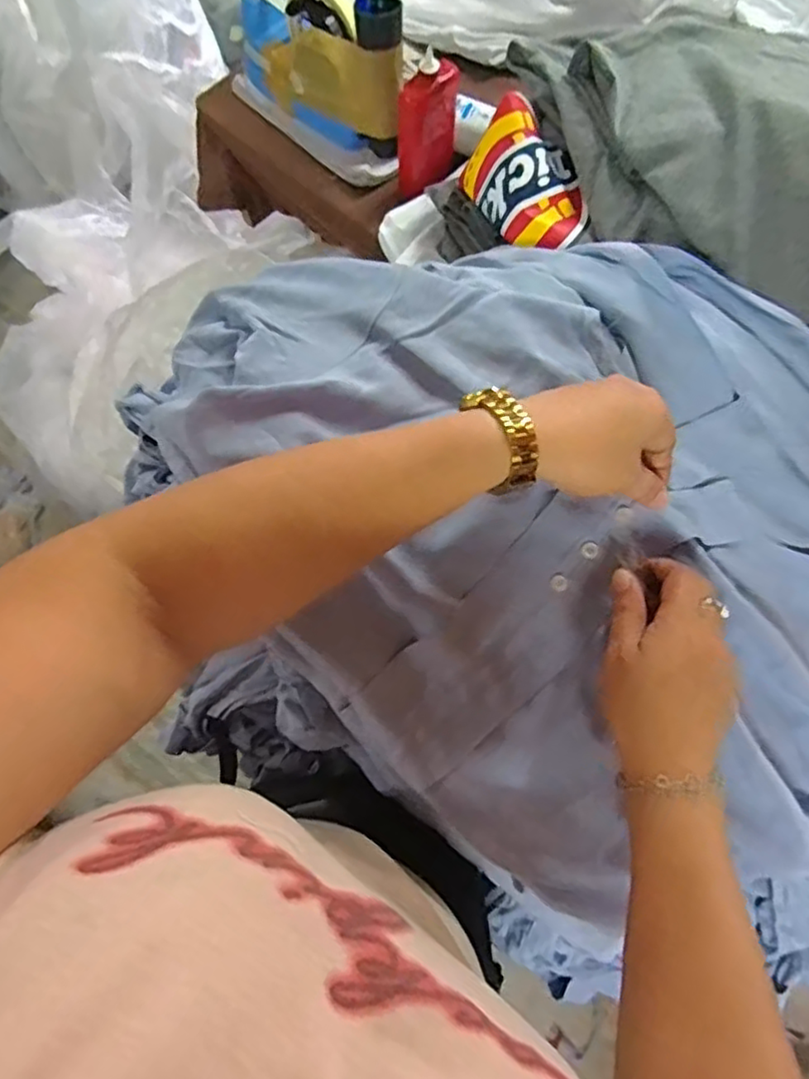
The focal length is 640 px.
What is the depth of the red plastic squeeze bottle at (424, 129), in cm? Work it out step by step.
Opposite edges: (422, 66), (412, 198)
Real size ~ 11.7 cm
Size in the image = sqrt((422 - 412)**2 + (198 - 66)**2) = 132 px
Distance from the camera = focal length * real size / size in the image = 640 * 11.7 / 132 = 56.7 cm
